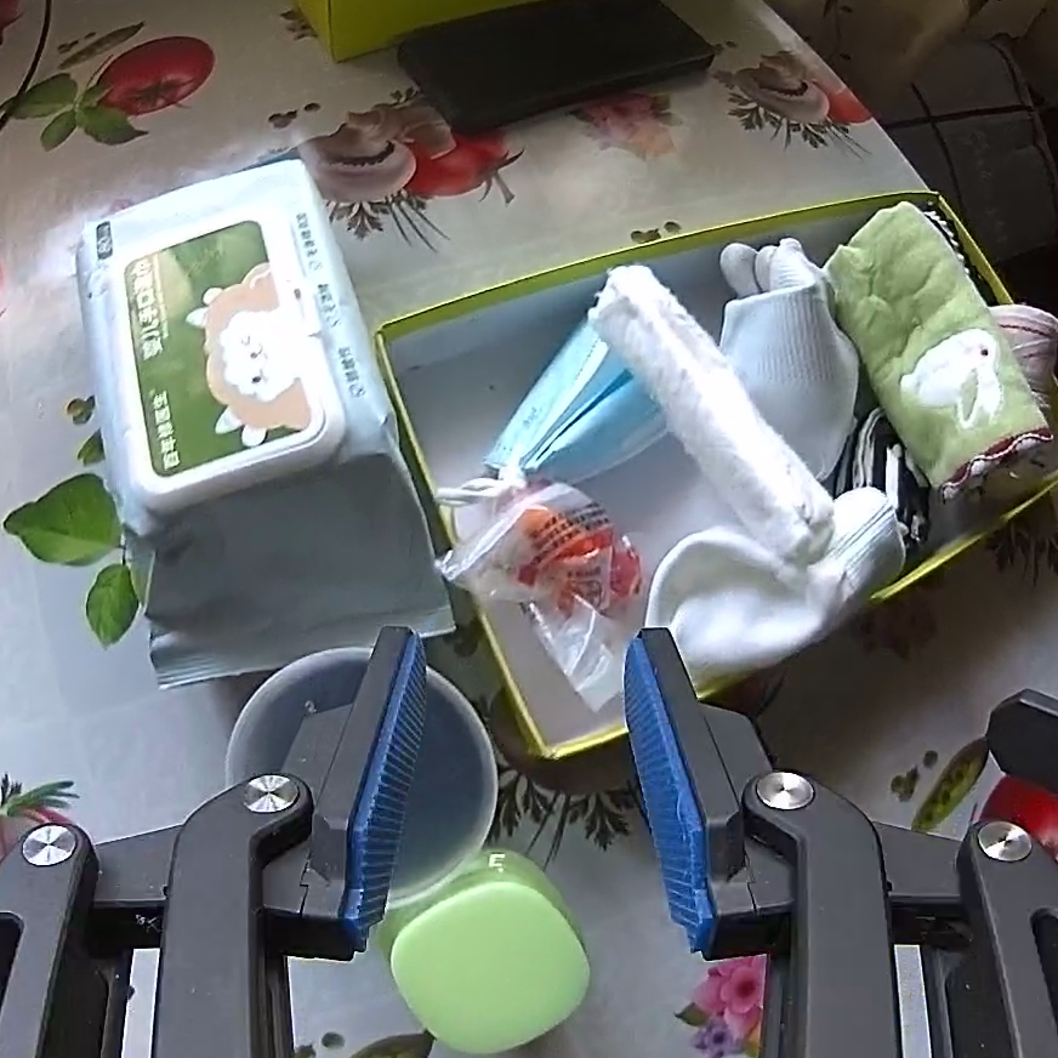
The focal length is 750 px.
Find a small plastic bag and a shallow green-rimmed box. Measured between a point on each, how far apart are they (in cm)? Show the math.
Small plastic bag: at (539, 547), depth ≈ 22.4 cm
Shallow green-rimmed box: at (459, 362), depth ≈ 28.1 cm
Difference across the image ≈ 7.0 cm
Depth difference = 28.1 - 22.4 = 5.7 cm
Distance = √(difference across the image² + depth difference²) = √(7.0² + 5.7²) = 9.0 cm
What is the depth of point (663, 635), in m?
0.117
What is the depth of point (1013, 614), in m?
0.275
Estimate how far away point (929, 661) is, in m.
0.263
